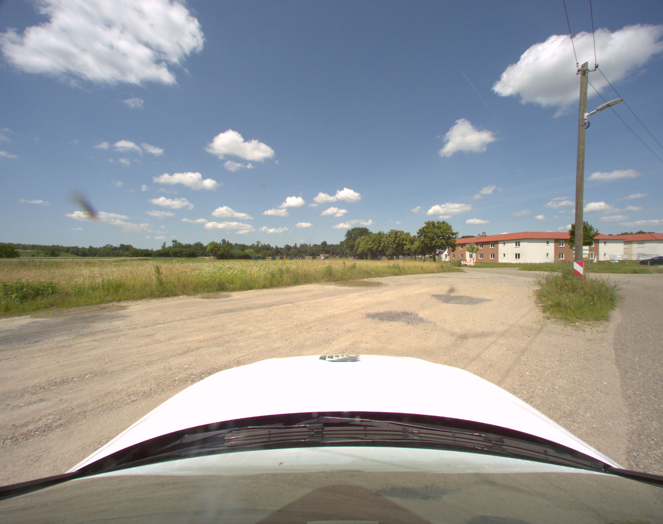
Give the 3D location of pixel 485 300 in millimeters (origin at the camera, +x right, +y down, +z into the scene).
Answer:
(5200, 1383, 8647)

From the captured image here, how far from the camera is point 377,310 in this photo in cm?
735

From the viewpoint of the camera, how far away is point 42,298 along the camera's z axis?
8493mm

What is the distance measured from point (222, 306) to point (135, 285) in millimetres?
5657

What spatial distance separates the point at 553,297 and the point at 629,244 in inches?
3602

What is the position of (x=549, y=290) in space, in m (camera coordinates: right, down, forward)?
(7.08, 0.99, 8.24)

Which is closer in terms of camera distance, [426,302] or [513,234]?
[426,302]

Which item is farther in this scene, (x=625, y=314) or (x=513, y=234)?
(x=513, y=234)

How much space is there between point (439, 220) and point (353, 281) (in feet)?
140

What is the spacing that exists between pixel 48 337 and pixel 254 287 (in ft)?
27.0

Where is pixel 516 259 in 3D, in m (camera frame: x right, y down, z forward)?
(41.35, -0.30, 56.88)

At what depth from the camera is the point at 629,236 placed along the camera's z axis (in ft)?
219

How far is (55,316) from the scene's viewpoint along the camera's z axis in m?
7.22

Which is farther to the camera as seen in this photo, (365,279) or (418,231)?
(418,231)

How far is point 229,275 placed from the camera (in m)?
13.4

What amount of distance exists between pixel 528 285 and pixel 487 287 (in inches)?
115

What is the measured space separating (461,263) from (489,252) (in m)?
28.2

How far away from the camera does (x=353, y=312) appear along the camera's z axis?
7045 mm

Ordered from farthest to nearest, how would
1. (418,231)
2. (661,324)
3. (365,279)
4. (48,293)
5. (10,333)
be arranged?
1. (418,231)
2. (365,279)
3. (48,293)
4. (10,333)
5. (661,324)

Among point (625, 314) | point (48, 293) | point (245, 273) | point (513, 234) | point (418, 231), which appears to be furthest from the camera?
point (513, 234)

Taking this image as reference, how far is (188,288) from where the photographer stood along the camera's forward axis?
37.1 ft

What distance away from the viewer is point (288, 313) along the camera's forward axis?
7.06 meters

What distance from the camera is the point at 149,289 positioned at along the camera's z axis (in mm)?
10533
